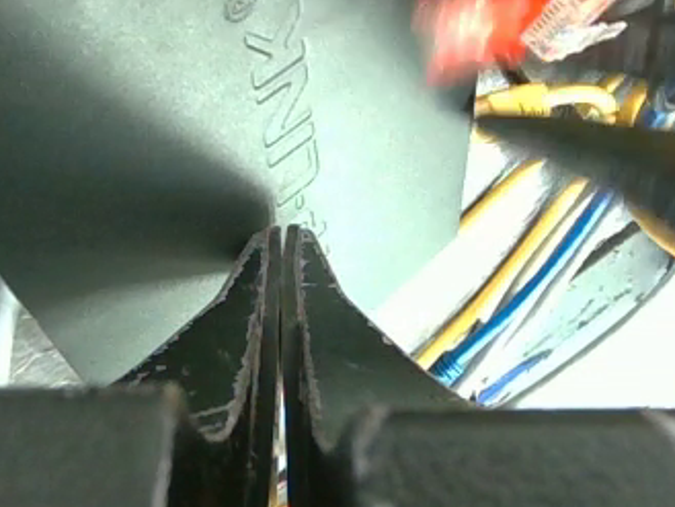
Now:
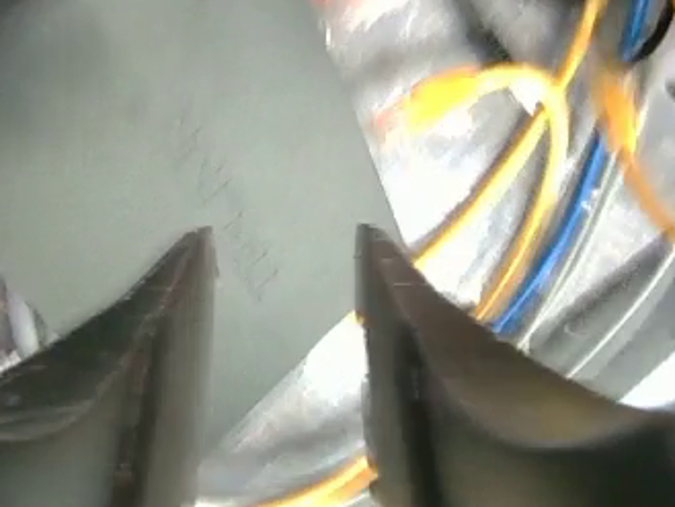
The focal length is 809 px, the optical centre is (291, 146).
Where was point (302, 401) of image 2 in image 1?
hidden
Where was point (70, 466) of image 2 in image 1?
on the gripper
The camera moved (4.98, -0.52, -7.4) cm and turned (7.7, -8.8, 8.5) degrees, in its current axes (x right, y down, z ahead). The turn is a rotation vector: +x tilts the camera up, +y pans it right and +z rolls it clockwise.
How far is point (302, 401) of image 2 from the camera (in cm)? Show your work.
Same point in image 1: hidden, so can't triangulate
Depth by eye ≈ 31.6 cm
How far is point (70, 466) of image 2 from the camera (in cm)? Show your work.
Same point in image 1: it moves with the camera, so can't triangulate
Depth by eye ≈ 5.9 cm
